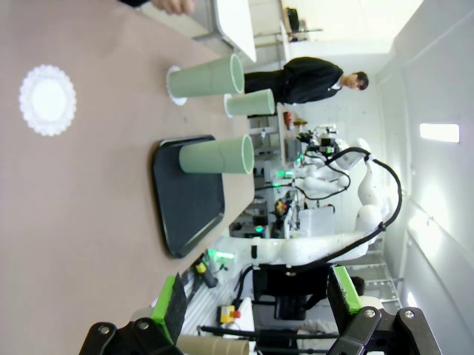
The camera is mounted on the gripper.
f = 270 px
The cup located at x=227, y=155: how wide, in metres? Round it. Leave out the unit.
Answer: 0.07
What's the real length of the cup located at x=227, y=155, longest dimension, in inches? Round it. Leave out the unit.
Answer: 7
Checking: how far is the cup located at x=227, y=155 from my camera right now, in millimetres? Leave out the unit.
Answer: 571
